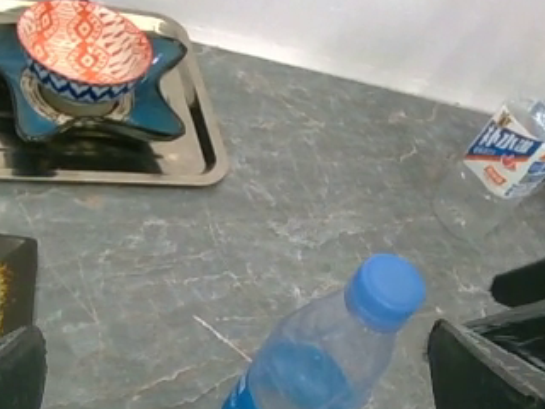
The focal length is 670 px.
- Please report the distance between the fingertips and the blue-tinted bottle. Roughly is fine. Say it as you would aloud.
- Nineteen centimetres
- How far is it from the fingertips to the blue cap? Roughly is fine. Say it as you would aloud.
- Sixteen centimetres
